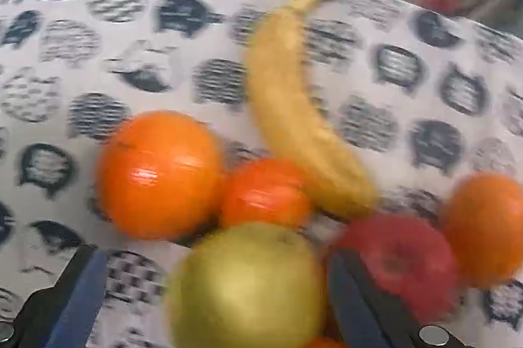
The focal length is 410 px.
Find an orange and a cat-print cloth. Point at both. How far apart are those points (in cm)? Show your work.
Orange: pixel (161, 175), depth ≈ 18.5 cm
Cat-print cloth: pixel (52, 41), depth ≈ 26.3 cm
Difference in the image plane ≈ 12.6 cm
Depth difference = 26.3 − 18.5 = 7.8 cm
Straight-line distance = √(difference in the image plane² + depth difference²) = √(12.6² + 7.8²) = 14.8 cm
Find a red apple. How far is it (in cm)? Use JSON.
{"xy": [407, 256], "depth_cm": 16.4}
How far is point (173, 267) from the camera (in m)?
0.223
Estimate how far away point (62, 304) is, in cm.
8.5
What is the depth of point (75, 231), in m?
0.227
